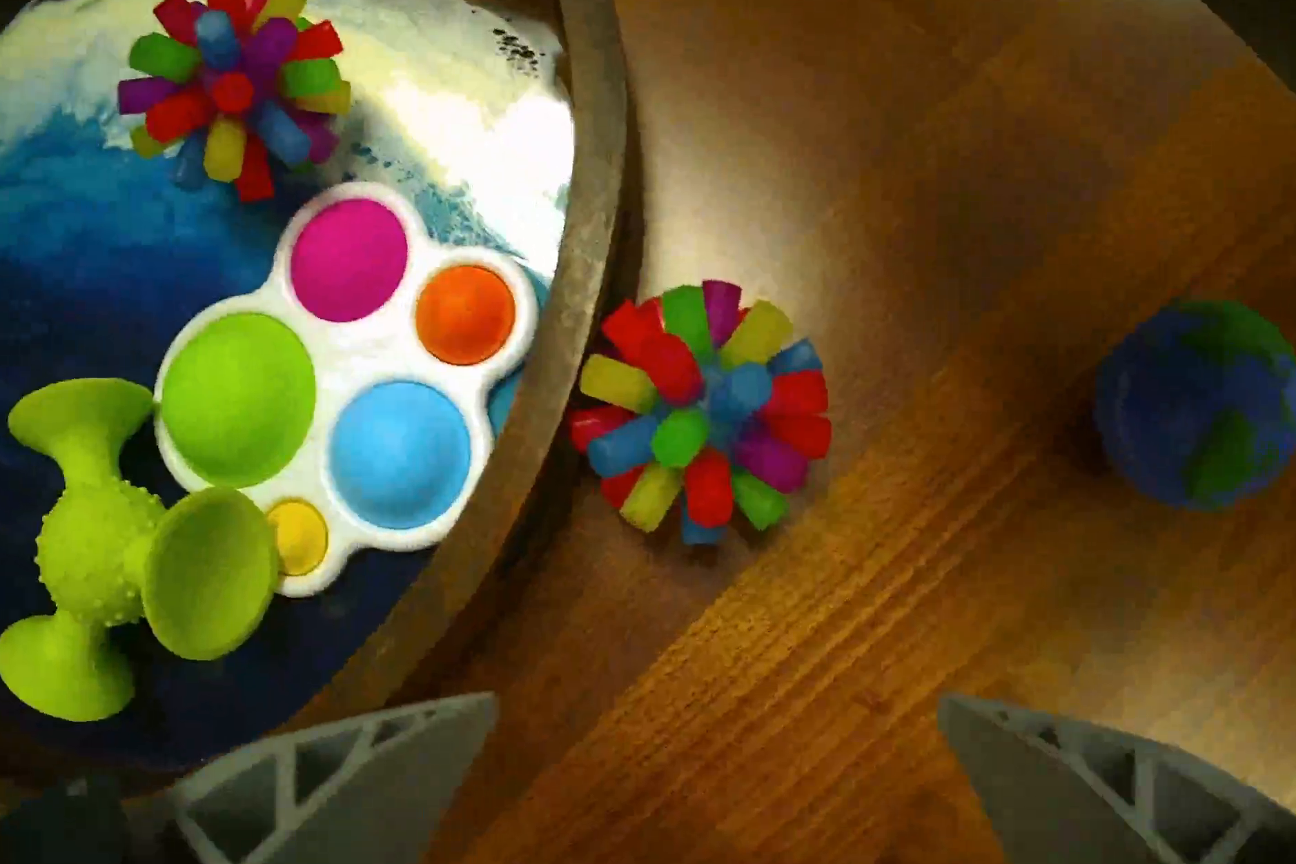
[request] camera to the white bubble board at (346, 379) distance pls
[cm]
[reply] 21.1 cm.
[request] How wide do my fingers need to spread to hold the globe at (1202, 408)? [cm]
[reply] 6.2 cm.
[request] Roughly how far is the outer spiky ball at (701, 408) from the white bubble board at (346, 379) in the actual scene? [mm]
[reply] 125 mm.
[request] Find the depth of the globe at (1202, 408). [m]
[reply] 0.174 m.
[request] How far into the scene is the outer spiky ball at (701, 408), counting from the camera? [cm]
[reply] 17.4 cm.
